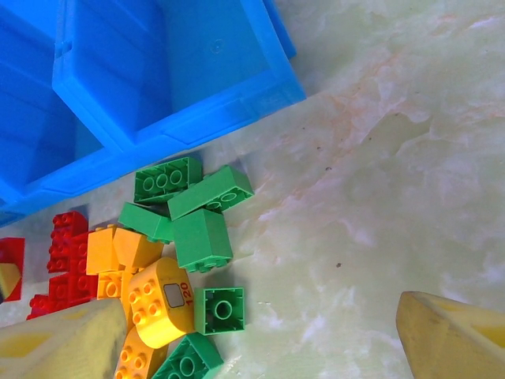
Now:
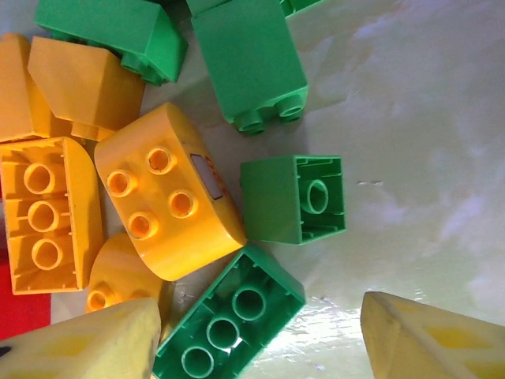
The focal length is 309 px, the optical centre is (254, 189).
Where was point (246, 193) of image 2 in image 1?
[195, 305]
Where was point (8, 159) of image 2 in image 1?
[102, 279]
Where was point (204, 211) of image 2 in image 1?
[163, 313]
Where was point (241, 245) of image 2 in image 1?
[184, 332]
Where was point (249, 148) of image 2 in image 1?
[206, 278]
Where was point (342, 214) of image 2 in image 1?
[242, 320]
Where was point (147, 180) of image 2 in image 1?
[144, 296]
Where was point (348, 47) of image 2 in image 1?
[255, 225]
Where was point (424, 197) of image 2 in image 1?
[292, 314]
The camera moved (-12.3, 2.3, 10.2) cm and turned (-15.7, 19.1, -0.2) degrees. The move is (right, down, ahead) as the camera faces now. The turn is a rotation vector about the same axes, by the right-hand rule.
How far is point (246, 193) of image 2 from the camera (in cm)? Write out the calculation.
Same point in image 1: (195, 305)
Lens distortion: small
Corrected for the turn = (195, 305) rotated by (15.7, -19.1, 0.2) degrees = (84, 223)
Parallax in x = 84 - 246 = -162 px
Pixels from centre = 84 - 254 = -170 px
Depth = (focal length * move right - pixels from centre * move ahead) / parallax = (309 * (-12.3) - (-170) * 10.2) / (-162) = (-3800.7 - (-1734)) / (-162) = -2066.7 / (-162) = 12.8 cm
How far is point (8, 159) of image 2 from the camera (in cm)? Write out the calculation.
Same point in image 1: (102, 279)
Lens distortion: small
Corrected for the turn = (102, 279) rotated by (15.7, -19.1, 0.2) degrees = (-46, 202)
Parallax in x = -46 - 8 = -54 px
Pixels from centre = -46 - 254 = -300 px
Depth = (focal length * move right - pixels from centre * move ahead) / parallax = (309 * (-12.3) - (-300) * 10.2) / (-54) = (-3800.7 - (-3060)) / (-54) = -740.7 / (-54) = 13.7 cm
